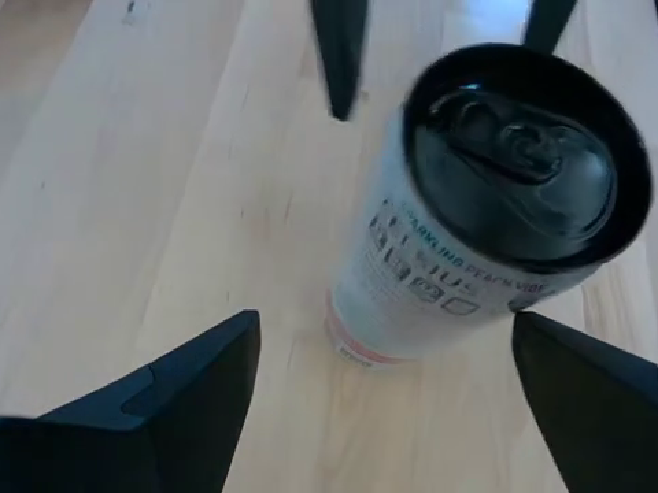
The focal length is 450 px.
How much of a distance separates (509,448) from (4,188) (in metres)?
0.292

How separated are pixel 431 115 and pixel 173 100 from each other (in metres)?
0.216

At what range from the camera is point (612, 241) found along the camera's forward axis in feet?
0.294

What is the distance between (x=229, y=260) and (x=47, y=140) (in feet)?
0.408

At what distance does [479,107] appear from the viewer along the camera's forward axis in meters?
0.099

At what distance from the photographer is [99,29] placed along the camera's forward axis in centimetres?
28.4

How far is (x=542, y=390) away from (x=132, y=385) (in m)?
0.078

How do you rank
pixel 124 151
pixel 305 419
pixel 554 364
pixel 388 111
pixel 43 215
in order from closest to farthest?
1. pixel 554 364
2. pixel 305 419
3. pixel 43 215
4. pixel 124 151
5. pixel 388 111

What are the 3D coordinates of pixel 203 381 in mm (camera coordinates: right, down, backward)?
(-21, 22, -73)

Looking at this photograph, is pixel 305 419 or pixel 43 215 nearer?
pixel 305 419

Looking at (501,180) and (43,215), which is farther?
(43,215)

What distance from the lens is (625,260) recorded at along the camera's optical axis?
268 mm

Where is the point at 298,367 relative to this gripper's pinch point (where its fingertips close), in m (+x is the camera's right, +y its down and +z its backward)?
(-0.029, 0.040, -0.110)

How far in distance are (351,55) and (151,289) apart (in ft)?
0.500

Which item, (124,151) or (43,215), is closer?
(43,215)

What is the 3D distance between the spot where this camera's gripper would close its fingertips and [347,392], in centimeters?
12.1

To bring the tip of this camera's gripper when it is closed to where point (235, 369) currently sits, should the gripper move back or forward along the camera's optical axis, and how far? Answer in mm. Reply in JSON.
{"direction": "back", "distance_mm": 22}

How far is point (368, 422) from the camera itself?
0.214m

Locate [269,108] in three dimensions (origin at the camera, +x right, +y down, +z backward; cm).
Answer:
(-3.7, -8.5, -27.7)

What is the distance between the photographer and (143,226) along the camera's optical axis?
0.778 feet

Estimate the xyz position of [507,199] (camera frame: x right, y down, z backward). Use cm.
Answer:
(3.7, -1.0, -9.2)

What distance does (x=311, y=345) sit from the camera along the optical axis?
22.4 cm

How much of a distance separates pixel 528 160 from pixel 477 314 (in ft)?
0.132

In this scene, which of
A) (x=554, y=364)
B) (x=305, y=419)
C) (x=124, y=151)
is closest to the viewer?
(x=554, y=364)

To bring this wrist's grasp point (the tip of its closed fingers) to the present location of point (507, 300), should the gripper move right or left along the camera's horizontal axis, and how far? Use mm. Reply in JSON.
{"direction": "right", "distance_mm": 28}

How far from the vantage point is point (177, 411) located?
0.213 feet

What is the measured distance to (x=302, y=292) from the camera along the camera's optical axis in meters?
0.234
